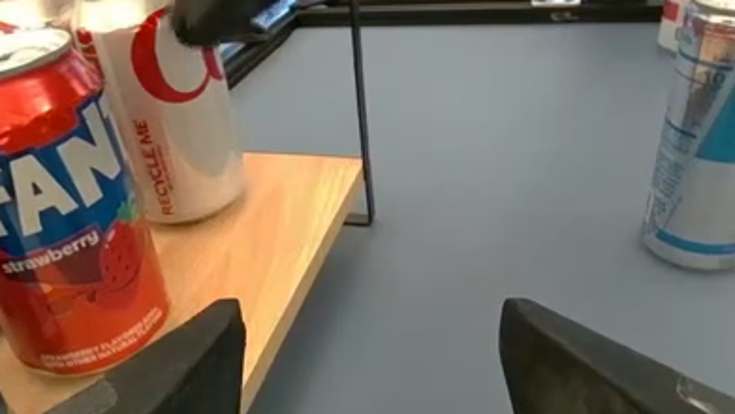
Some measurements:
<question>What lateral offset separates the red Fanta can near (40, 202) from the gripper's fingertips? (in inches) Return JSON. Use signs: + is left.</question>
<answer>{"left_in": 3.9}</answer>
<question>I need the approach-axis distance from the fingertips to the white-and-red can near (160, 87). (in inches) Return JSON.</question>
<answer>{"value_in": 7.4}</answer>
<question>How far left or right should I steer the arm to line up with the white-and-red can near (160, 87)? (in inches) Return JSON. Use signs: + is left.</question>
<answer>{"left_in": 3.2}</answer>
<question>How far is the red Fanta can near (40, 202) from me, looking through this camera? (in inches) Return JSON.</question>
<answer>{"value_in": 7.8}</answer>
